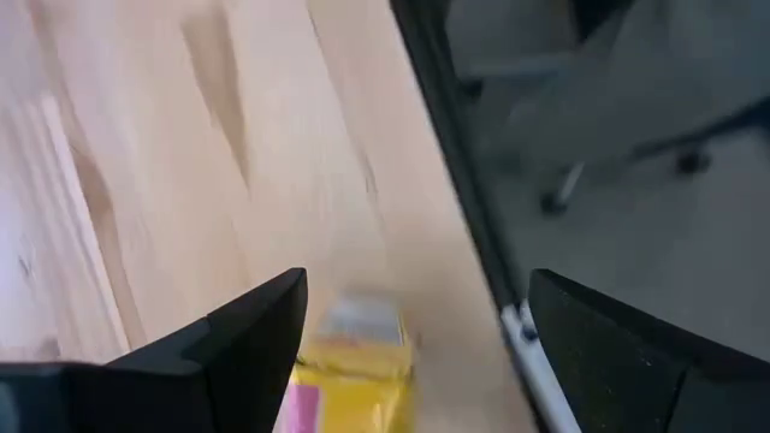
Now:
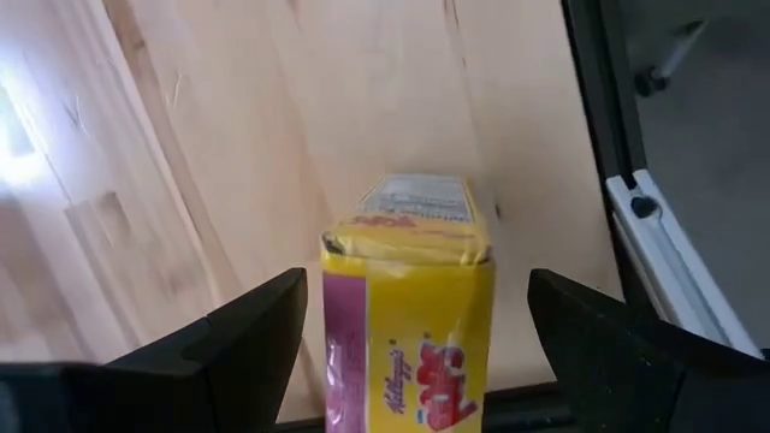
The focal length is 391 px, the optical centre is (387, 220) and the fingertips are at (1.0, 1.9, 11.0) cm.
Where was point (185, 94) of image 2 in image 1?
[146, 247]
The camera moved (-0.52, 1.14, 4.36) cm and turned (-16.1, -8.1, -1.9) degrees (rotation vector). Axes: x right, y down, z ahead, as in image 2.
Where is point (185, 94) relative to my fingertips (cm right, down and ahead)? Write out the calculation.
Same point in image 1: (146, 247)
Lens distortion: small
Without the rotation = (146, 247) rotated by (16.1, 8.1, 1.9) degrees = (214, 131)
Parallax in y = 131 - 94 = 37 px
Pixels from centre = 131 - 220 = -89 px
Depth = (focal length × move down - pixels from centre × move ahead) / parallax = (391 × 1.14 - (-89) × 4.36) / 37 = (445.74 - (-388.04)) / 37 = 833.78 / 37 = 22.5 cm
Right of the camera = (x - centre x) × depth / focal length = (185 - 387) × 22.5 / 391 = -11.6 cm
Down from the camera = (y - centre y) × depth / focal length = (94 - 220) × 22.5 / 391 = -7.3 cm
Offset = (right, down, depth) - fingertips = (-11.6, -7.3, 22.5) - (1.0, 1.9, 11.0) = (-12.6, -9.2, 11.5) cm
Is that point where the fingertips would close? no
